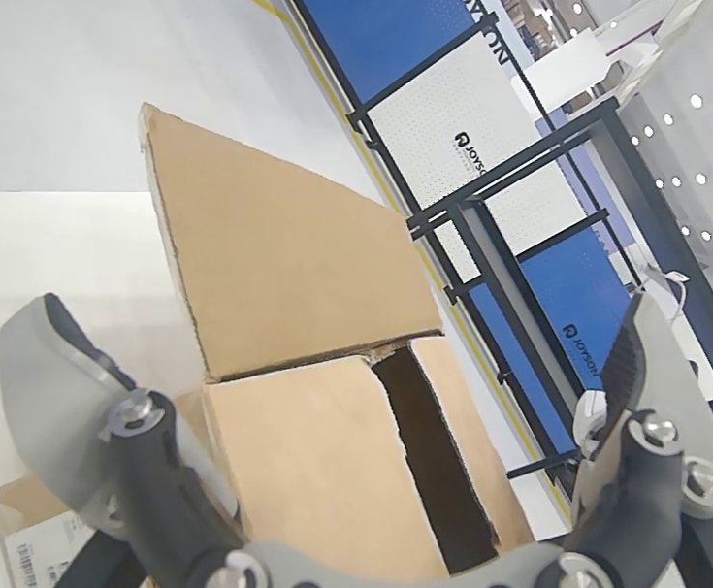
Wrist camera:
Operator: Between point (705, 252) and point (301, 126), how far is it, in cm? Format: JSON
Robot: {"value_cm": 629.5}
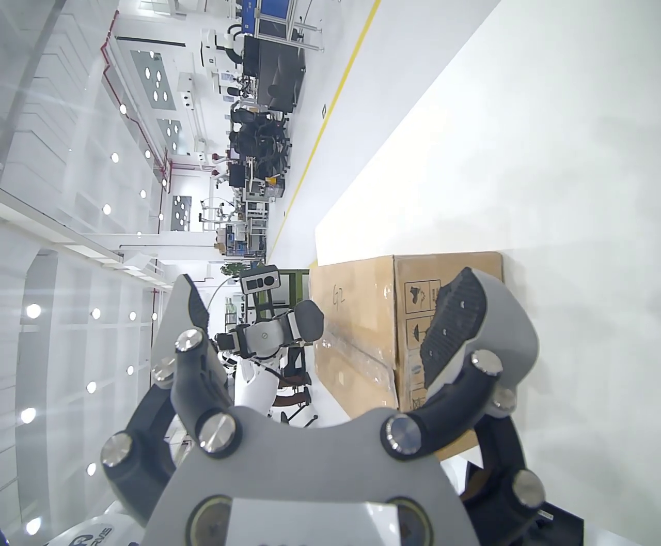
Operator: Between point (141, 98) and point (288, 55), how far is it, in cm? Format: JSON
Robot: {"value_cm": 445.5}
